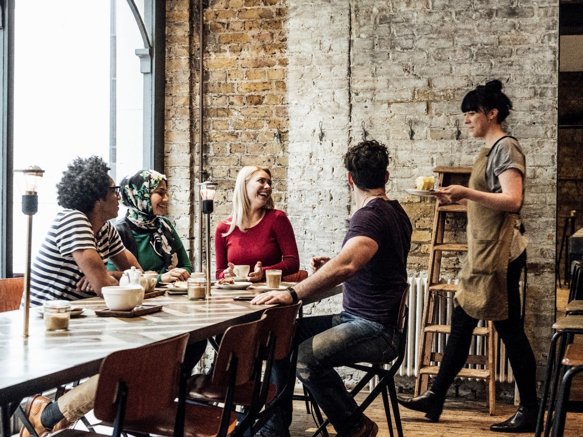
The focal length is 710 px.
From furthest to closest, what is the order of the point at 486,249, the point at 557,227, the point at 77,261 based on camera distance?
the point at 557,227 > the point at 486,249 > the point at 77,261

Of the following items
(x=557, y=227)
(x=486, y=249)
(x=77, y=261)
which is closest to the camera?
(x=77, y=261)

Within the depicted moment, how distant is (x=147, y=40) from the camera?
16.6 ft

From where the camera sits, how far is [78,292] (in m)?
3.06

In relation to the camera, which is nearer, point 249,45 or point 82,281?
point 82,281

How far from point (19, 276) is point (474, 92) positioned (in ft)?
8.46

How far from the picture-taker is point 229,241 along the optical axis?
158 inches

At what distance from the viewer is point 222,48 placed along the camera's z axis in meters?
5.05

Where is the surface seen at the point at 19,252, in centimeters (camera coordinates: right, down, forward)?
(-143, 18, 376)

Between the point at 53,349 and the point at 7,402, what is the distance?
39cm

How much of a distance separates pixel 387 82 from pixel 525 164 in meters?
1.16

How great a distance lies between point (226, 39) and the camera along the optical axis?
199 inches

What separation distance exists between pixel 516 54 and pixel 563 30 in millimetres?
304

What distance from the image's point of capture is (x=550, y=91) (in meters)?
4.42

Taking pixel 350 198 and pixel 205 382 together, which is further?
pixel 350 198

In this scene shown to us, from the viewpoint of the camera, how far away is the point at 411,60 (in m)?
4.65

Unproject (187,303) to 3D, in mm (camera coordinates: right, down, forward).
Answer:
(-432, 353, 2953)

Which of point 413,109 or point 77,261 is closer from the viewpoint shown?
point 77,261

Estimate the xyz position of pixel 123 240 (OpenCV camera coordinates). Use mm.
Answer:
(-917, 118, 3885)

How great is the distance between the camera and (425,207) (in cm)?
465

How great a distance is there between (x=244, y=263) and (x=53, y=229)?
1.30 m

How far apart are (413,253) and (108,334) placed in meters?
2.85

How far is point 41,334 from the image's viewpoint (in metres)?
2.18
